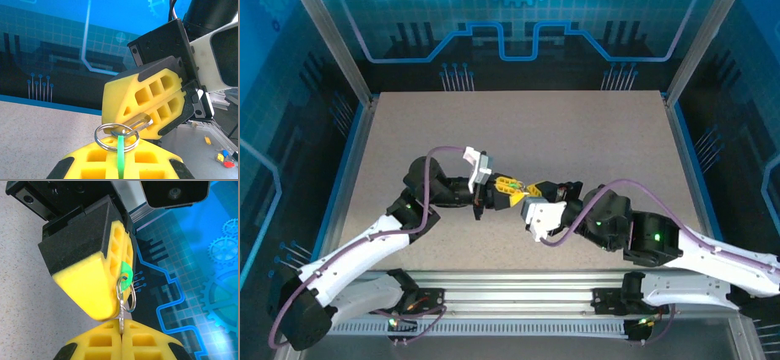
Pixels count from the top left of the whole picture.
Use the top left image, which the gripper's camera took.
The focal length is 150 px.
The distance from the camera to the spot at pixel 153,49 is 14 cm.
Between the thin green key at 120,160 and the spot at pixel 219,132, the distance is 96 cm.
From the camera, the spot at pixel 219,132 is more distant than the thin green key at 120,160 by 75 cm.
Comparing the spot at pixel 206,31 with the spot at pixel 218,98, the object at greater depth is the spot at pixel 218,98.
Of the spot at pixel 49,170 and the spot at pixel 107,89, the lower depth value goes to the spot at pixel 107,89.
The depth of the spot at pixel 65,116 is 66 cm.
